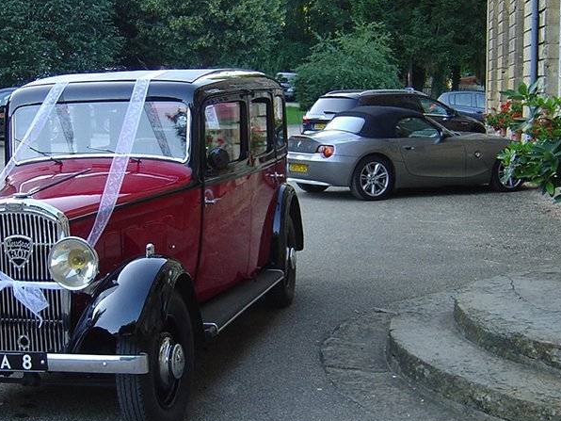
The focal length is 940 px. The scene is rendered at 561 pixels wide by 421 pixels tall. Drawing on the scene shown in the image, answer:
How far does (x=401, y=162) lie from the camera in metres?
15.1

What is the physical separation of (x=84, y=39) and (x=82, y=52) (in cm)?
81

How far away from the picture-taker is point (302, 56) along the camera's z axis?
62.0 meters

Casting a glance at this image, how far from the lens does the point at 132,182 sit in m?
5.78

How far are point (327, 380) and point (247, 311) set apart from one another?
2.01m

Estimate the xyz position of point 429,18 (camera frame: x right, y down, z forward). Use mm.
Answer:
(7034, -9064, 44408)

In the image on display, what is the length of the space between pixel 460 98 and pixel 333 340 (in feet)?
86.1

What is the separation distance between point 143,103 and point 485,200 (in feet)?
31.5

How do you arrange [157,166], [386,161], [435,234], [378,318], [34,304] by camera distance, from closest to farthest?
1. [34,304]
2. [157,166]
3. [378,318]
4. [435,234]
5. [386,161]

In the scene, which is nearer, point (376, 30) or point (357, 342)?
point (357, 342)

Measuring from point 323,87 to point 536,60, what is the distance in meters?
15.2

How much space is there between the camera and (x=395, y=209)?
14.0m

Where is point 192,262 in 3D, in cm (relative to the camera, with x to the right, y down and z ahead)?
(-58, 34, 616)

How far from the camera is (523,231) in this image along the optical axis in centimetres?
1189

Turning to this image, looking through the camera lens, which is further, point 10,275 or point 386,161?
point 386,161

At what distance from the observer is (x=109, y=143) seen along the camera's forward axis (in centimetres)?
628

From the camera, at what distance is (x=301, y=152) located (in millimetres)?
15507

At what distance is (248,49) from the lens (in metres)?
43.2

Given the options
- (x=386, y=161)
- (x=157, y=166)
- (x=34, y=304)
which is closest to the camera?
(x=34, y=304)

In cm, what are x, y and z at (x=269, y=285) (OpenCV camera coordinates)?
(-8, 58, 723)

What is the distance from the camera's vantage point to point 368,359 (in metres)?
6.44

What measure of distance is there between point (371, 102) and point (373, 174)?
16.2 ft

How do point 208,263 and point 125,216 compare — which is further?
point 208,263
